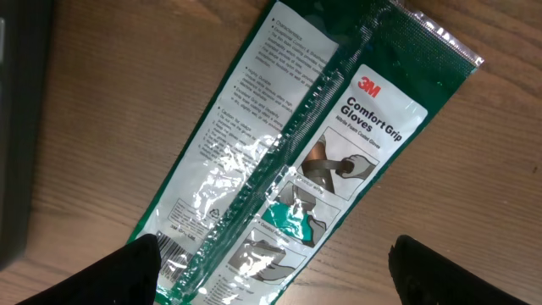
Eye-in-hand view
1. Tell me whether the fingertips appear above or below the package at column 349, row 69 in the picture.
Below.
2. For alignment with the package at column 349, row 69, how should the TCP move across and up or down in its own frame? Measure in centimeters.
5.3 centimeters right, then 4.1 centimeters up.
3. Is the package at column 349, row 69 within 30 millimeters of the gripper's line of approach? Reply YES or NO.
NO.
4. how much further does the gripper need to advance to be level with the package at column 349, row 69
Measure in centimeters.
~12.5 centimeters.
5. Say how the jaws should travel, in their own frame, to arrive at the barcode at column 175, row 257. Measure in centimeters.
8.5 centimeters left, then 11.6 centimeters down, then 10.5 centimeters forward.
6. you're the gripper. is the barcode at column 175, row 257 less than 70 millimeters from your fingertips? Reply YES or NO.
NO.
